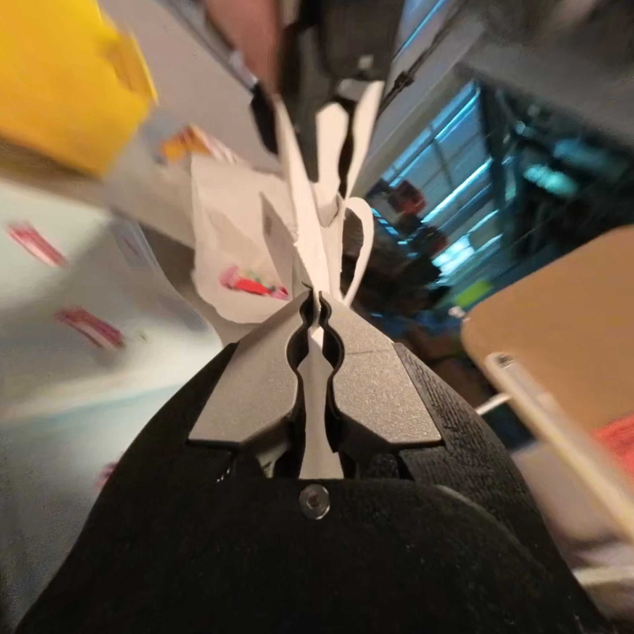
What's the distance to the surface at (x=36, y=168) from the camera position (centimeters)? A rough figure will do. 23 cm
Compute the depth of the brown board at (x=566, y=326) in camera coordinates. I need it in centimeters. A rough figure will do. 27 cm
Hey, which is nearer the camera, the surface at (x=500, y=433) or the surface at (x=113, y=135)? the surface at (x=113, y=135)
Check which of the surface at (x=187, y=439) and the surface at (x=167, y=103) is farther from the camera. the surface at (x=167, y=103)
